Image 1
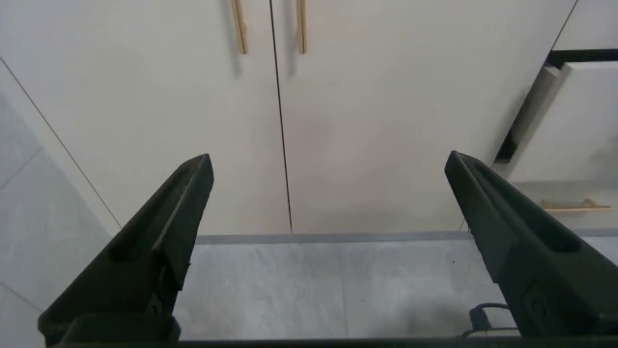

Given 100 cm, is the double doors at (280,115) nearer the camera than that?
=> Yes
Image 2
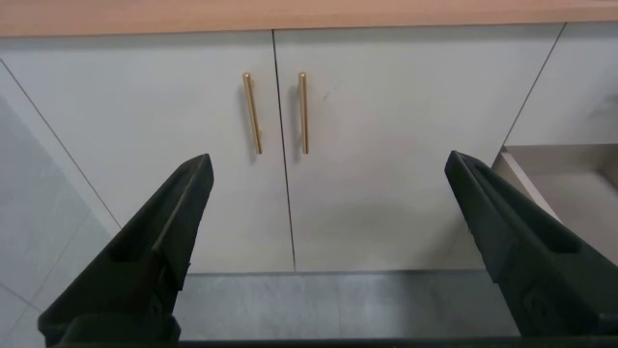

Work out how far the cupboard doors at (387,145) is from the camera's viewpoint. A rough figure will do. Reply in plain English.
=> The distance from the camera to the cupboard doors at (387,145) comes out to 57 cm.
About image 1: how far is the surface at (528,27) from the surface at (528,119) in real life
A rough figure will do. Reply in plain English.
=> From the surface at (528,119) to the surface at (528,27) it is 16 cm.
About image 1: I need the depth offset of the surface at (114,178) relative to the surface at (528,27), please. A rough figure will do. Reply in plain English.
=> The range offset of the surface at (114,178) beyond the surface at (528,27) is 17 cm.
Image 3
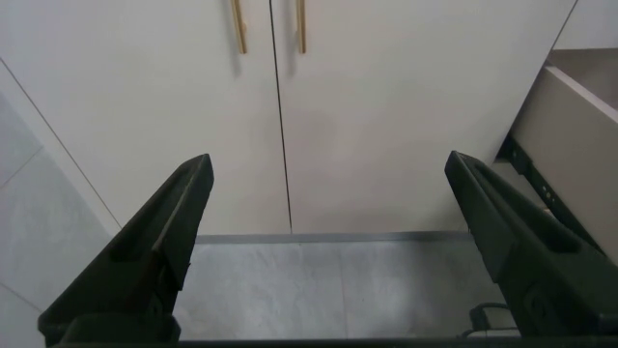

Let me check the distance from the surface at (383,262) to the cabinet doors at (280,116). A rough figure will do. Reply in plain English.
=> Straight-line distance, the surface at (383,262) to the cabinet doors at (280,116): 48 cm.
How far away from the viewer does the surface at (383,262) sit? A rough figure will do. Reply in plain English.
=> The camera depth at the surface at (383,262) is 80 cm.
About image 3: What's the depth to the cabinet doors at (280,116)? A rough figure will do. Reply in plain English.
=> Along the camera's viewing axis, the cabinet doors at (280,116) are 53 cm out.
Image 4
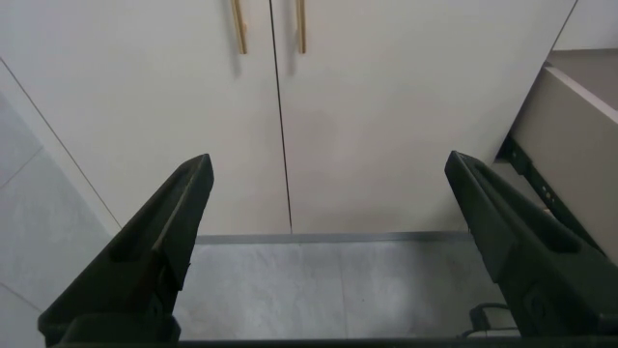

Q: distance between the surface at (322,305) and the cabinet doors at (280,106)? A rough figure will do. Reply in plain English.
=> Between the surface at (322,305) and the cabinet doors at (280,106), the distance is 47 cm.
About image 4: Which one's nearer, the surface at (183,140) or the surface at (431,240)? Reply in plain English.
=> Of the two, the surface at (183,140) and the surface at (431,240), the one nearest the camera is the surface at (183,140).
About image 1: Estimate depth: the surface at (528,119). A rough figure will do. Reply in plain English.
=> The surface at (528,119) is at a depth of 54 cm.
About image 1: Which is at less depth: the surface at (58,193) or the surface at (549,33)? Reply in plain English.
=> Depth-wise, of the surface at (58,193) and the surface at (549,33), the nearer is the surface at (549,33).
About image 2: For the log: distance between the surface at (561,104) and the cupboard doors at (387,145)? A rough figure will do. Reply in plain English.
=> distance from the surface at (561,104) to the cupboard doors at (387,145) is roughly 29 cm
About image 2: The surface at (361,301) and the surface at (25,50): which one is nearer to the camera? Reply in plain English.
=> Between the surface at (25,50) and the surface at (361,301), the nearer to the camera turns out to be the surface at (25,50).
